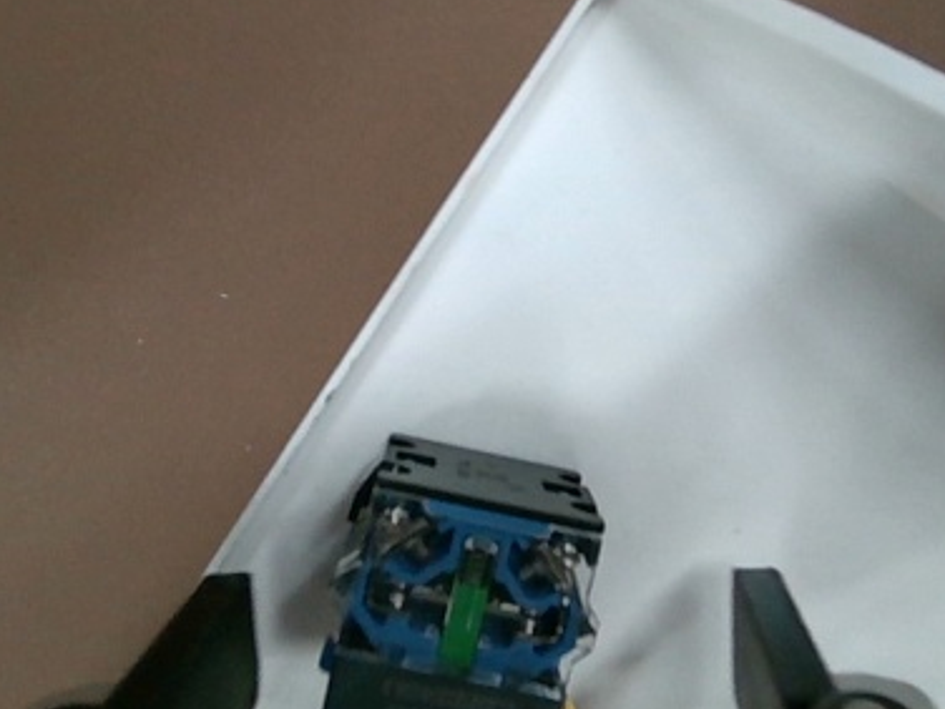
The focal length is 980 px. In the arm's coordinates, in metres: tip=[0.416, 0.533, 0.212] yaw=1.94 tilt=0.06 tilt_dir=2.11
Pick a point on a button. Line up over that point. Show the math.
Button: pixel (461, 607)
Where the gripper would land: (492, 599)
Error right in the image ≈ -0.005 m
Error up in the image ≈ 0.016 m
Image right, in the arm's axes = (cos(yaw), sin(yaw)) = (cos(1.94), sin(1.94)) = (-0.361, 0.933)
Image up, in the arm's axes = (-sin(yaw), cos(yaw)) = (-0.933, -0.361)
Move = error right × image right + error up × image up = -0.005 × (-0.361, 0.933) + 0.016 × (-0.933, -0.361) = (-0.013, -0.010) m
Goal = tip + move = (0.416, 0.533) + (-0.013, -0.010) = (0.403, 0.523) m
Length of the move = √((-0.013)² + (-0.010)²) = 0.016 m
Lined up already (within 0.02 m)? 0.016 < 0.02, so yes
